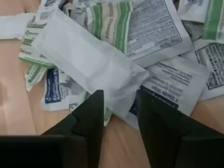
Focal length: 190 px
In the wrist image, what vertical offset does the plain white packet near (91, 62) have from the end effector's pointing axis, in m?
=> up 0.016 metres
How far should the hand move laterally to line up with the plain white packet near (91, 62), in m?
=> left 0.019 metres
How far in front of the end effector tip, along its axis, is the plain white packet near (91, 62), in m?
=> 0.019 metres
